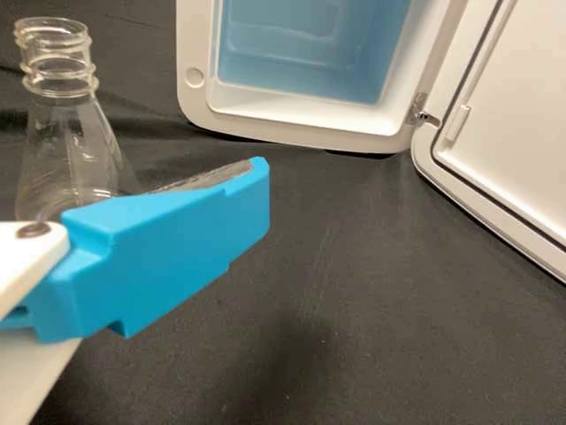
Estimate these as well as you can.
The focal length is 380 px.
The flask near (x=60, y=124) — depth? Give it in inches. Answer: 9.1 in.
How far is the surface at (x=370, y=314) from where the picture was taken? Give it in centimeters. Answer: 25.8 cm.
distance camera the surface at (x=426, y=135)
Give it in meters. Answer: 0.400 m.
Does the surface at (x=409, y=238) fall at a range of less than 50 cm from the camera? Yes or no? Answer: Yes.
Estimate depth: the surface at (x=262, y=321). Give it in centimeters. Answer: 24.1 cm.
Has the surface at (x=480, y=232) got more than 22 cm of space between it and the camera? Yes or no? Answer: Yes.
